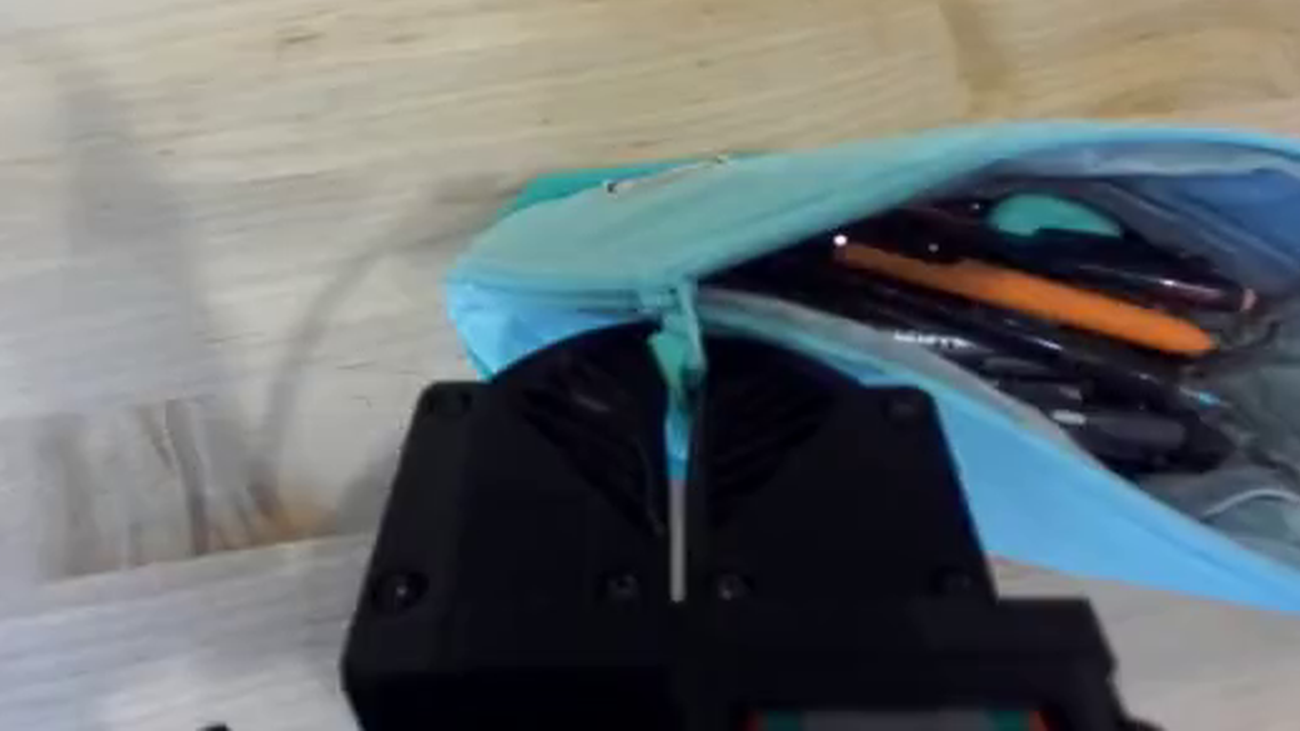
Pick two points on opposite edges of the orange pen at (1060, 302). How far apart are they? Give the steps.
True span ≈ 10.6 cm
Edge pixels: (854, 246), (1217, 346)
Span in pixels = sqrt((1217 - 854)^2 + (346 - 246)^2) = 377 px
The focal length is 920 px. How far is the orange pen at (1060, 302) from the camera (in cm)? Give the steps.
Distance = focal length * true span / span in pixels = 920 * 10.6 / 377 = 25.9 cm
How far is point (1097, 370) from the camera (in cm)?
25.0
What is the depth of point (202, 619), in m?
0.258
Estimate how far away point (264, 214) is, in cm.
26.8
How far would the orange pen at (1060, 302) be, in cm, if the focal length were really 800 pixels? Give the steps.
Distance = focal length * true span / span in pixels = 800 * 10.6 / 377 = 22.5 cm
